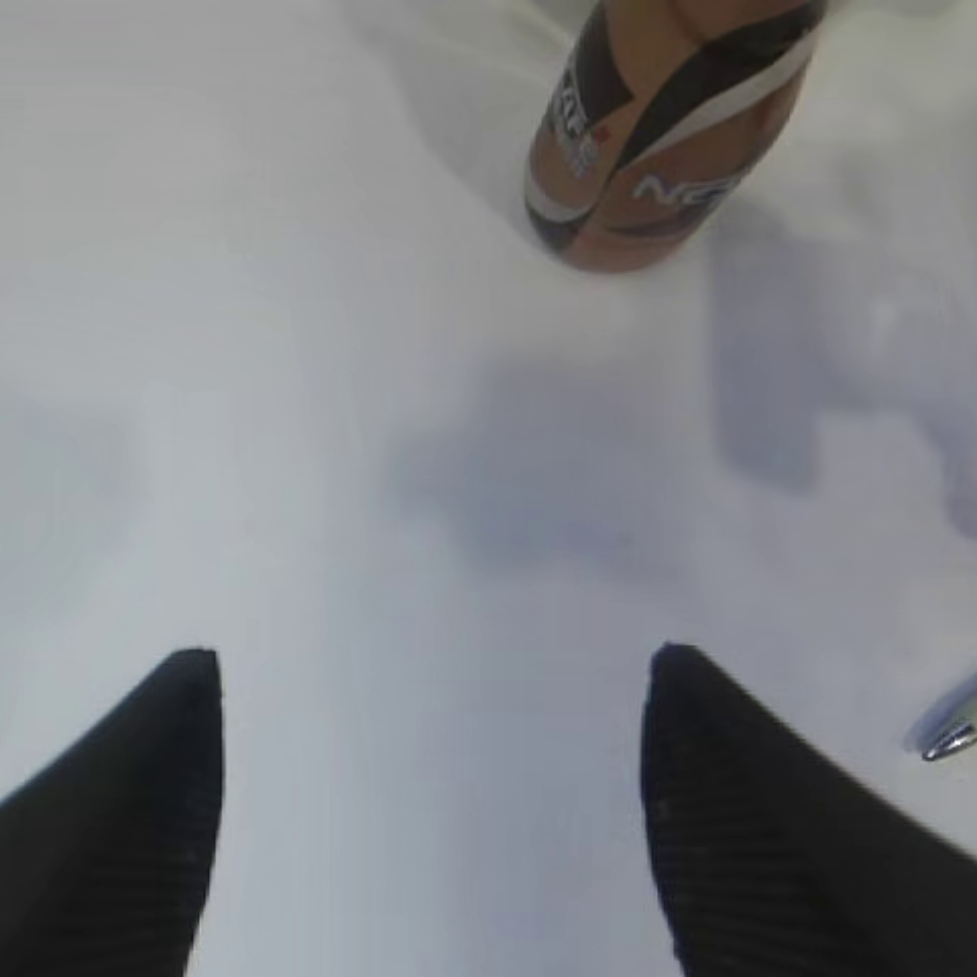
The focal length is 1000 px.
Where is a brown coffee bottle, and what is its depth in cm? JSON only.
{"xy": [674, 92], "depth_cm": 23.4}
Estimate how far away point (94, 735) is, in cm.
9.6
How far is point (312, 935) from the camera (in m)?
0.28
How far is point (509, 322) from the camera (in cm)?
32.1
